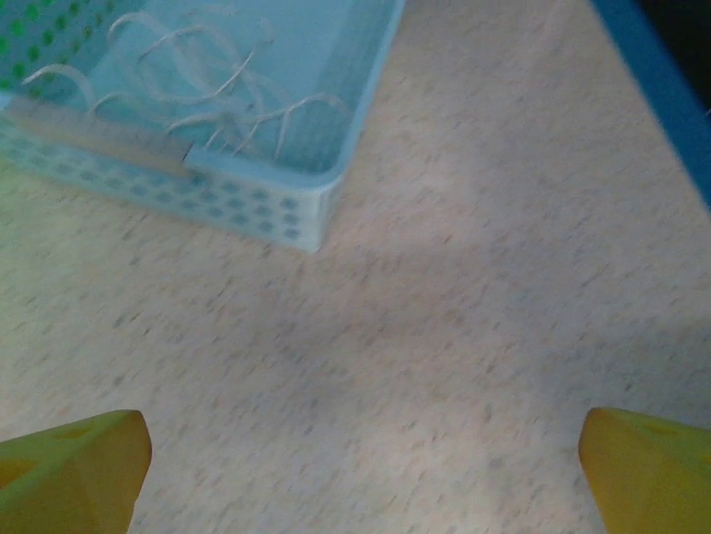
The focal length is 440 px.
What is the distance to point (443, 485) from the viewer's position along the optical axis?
0.697 feet

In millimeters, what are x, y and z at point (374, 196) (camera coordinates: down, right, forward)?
(-49, 12, 283)

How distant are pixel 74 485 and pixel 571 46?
45.0 cm

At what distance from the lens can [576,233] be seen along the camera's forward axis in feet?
0.95

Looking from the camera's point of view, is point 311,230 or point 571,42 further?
point 571,42

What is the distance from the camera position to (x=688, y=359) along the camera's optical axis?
0.26 metres

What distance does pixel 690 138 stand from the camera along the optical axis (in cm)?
35.3

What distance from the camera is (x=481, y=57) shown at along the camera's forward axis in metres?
0.36

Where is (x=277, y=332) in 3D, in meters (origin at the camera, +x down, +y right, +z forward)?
(0.033, -0.043, 0.237)

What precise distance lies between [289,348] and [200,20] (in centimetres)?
26.9

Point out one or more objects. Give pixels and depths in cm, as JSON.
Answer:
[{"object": "pale blue basket", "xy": [261, 206], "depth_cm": 21.7}]

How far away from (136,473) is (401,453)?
15.2cm

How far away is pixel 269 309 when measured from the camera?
242mm

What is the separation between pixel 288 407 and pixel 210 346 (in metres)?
0.05

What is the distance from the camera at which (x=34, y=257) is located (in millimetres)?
240

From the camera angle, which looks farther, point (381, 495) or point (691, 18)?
point (691, 18)

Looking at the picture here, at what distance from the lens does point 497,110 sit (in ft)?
1.09

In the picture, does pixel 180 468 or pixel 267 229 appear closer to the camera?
pixel 180 468
